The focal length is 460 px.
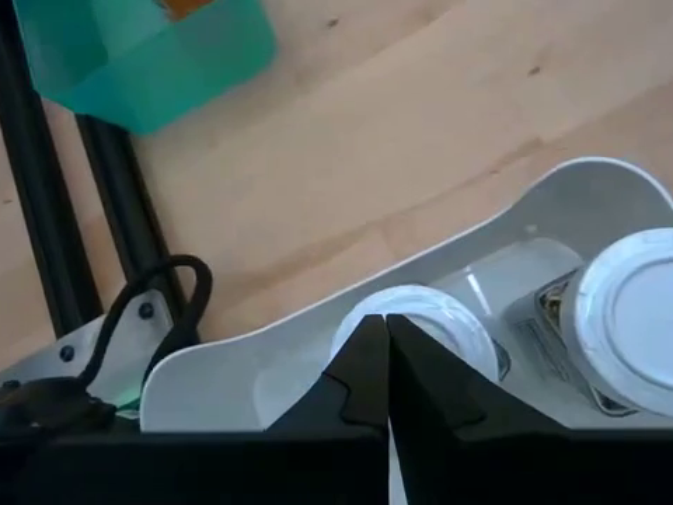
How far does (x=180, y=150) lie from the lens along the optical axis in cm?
28.2

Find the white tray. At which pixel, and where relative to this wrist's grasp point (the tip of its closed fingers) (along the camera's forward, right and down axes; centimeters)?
[557, 197], offset (6.8, 7.7, -4.2)

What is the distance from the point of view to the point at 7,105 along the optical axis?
303mm

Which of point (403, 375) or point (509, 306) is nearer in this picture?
point (403, 375)

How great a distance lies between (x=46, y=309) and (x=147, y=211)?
9.1 centimetres

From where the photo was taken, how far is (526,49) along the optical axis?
0.24 m

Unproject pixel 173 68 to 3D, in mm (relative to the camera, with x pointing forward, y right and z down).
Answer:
(255, -92, -104)

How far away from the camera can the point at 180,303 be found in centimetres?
25.9

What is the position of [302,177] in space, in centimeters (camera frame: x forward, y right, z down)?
(26.0, -2.0, -4.3)

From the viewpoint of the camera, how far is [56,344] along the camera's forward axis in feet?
0.83

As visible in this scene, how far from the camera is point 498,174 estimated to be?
0.767 ft

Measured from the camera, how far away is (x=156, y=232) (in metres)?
0.27

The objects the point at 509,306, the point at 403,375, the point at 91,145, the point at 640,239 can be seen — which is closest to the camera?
the point at 403,375

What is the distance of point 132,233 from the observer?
26.2cm

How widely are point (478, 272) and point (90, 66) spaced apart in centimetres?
26.8

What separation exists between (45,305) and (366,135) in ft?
0.73

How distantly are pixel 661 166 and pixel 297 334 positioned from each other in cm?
19.5
